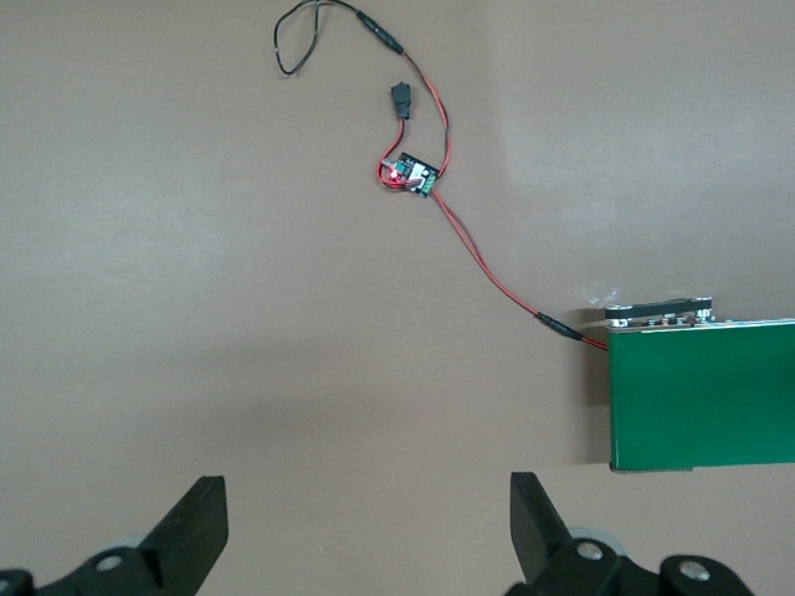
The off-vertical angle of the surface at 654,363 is 88 degrees.
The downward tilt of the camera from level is 83 degrees.
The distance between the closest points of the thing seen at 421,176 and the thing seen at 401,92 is 3.8 cm.
